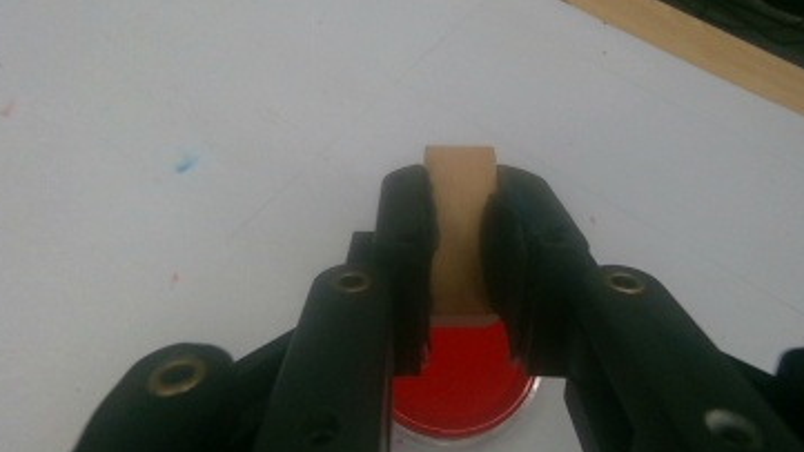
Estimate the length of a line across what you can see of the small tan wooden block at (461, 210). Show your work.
True size ≈ 3.6 cm
Edge pixels: (461, 148), (461, 323)
Size in pixels = 323 − 148 = 175 px
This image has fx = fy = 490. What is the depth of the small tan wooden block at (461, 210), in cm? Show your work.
Depth = focal length × true size / size in pixels = 490 × 3.6 / 175 = 10.1 cm
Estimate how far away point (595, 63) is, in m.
0.32
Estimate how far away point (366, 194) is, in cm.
24.1
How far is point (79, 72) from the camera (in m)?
0.26
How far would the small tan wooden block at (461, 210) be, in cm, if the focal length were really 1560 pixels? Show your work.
Depth = focal length × true size / size in pixels = 1560 × 3.6 / 175 = 32.1 cm
